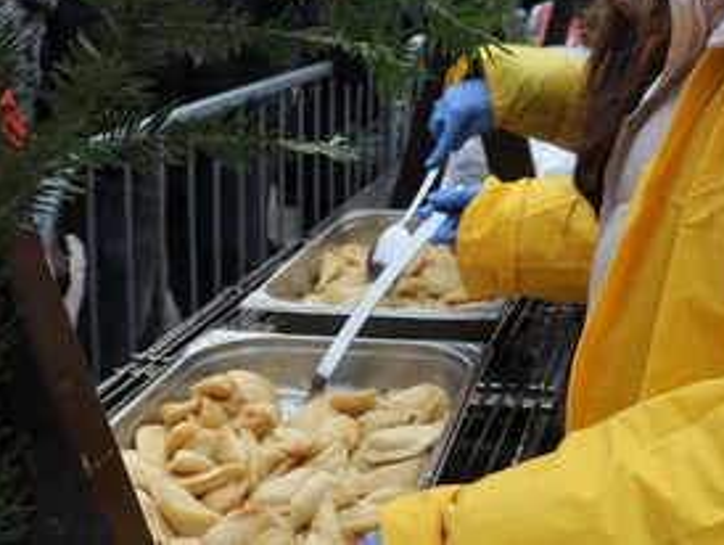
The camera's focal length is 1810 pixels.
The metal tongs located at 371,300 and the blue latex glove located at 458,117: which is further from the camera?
the blue latex glove
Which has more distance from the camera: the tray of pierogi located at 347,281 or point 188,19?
the tray of pierogi located at 347,281
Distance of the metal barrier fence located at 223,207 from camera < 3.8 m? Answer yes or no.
yes
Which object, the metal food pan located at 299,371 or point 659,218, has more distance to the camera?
the metal food pan located at 299,371
